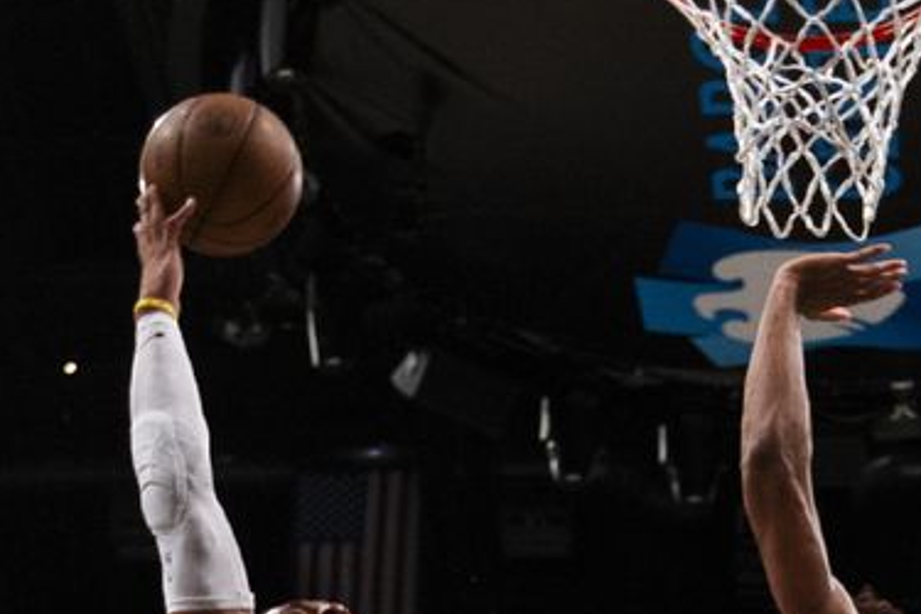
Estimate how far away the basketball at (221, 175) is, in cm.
409.0
